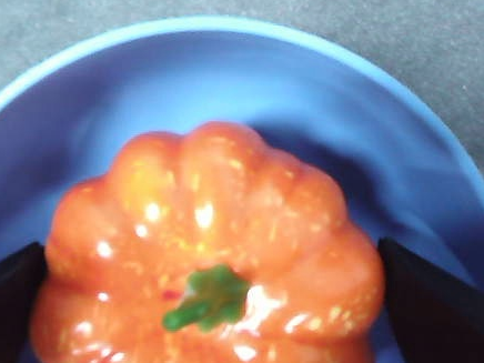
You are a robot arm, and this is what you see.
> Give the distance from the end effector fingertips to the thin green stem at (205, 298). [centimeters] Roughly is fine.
about 3 cm
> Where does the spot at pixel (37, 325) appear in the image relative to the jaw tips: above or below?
below
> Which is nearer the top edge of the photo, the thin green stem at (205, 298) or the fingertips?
the fingertips
